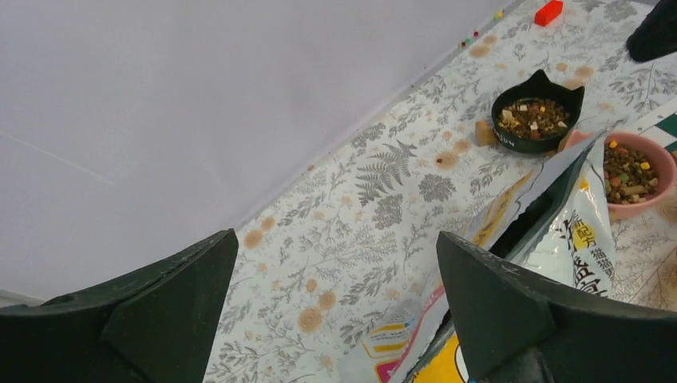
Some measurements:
Find how much deeper the point at 175,61 is than the point at 608,259 in this image. Round it.
17 cm

Calculate the distance from the point at 283,263 to the point at 175,61. Round it.
36 cm

Looking at this photo, what's the depth of the point at 322,273? Round it.
58 cm

What's the as-the-crow-flies distance from the point at 322,273 to the point at 608,259? Round it.
39 cm

Between the point at 557,30 and the point at 341,110, how far is it? Round it.
47 cm

i need the depth for the point at 283,263
Round it.
61 cm

